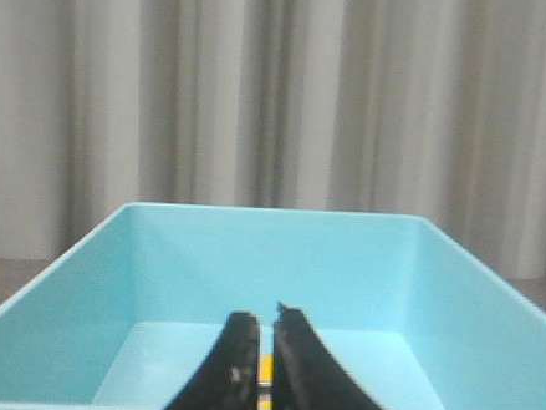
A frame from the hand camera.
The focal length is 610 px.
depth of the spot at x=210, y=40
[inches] 24.7 inches.
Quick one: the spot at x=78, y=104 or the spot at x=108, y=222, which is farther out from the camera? The spot at x=78, y=104.
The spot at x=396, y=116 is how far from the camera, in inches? 26.3 inches.
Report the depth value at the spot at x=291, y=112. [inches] 25.8 inches.
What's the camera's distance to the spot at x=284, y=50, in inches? 25.3 inches.
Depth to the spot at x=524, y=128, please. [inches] 26.5 inches.
